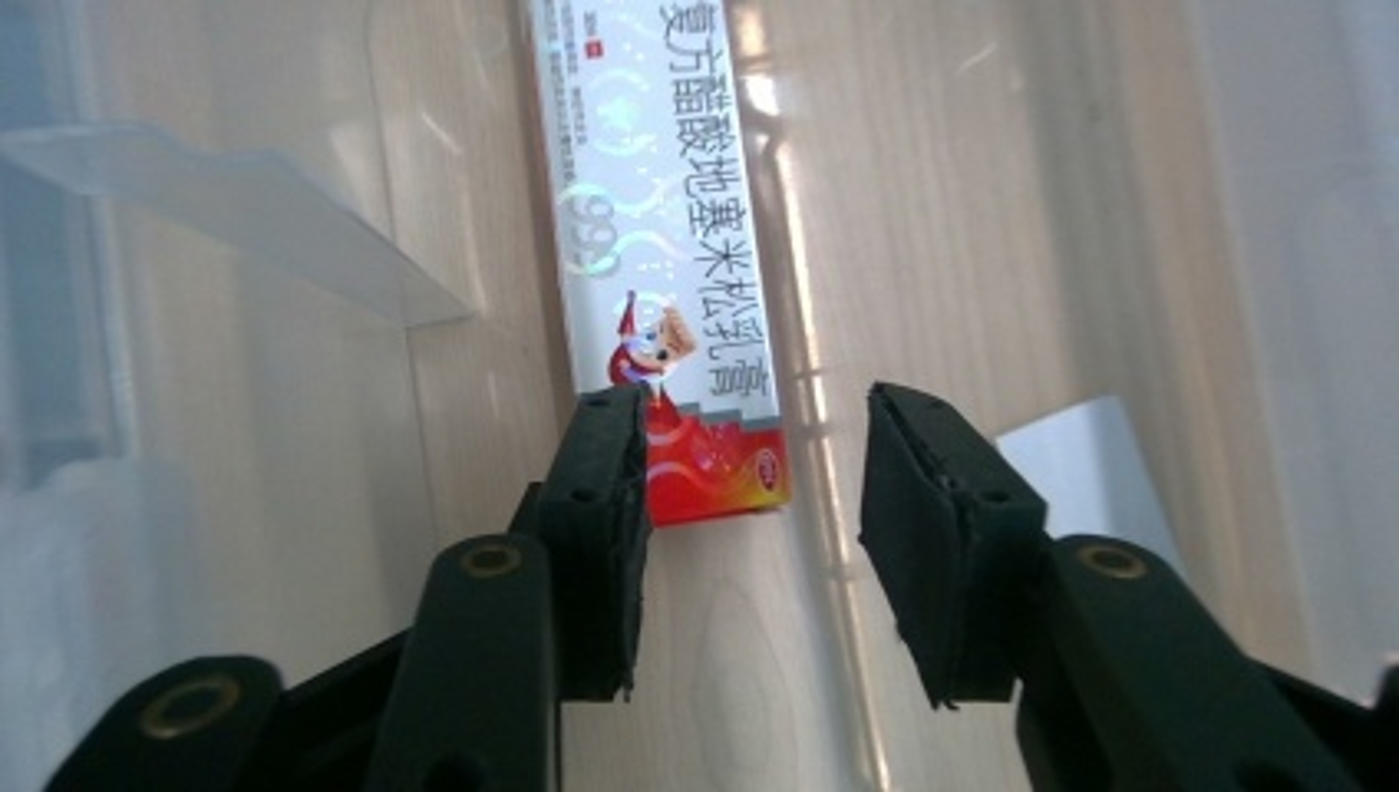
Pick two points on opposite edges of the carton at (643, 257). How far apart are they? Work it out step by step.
Real size: about 3.7 cm
Opposite edges: (563, 268), (753, 243)
Size in pixels = sqrt((753 - 563)^2 + (268 - 243)^2) = 192 px
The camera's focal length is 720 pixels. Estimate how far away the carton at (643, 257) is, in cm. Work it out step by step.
Depth = focal length * real size / size in pixels = 720 * 3.7 / 192 = 13.9 cm
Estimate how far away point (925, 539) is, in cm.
8.3
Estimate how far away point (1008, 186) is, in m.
0.175
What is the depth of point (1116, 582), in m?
0.068
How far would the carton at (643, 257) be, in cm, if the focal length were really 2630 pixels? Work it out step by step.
Depth = focal length * real size / size in pixels = 2630 * 3.7 / 192 = 50.7 cm
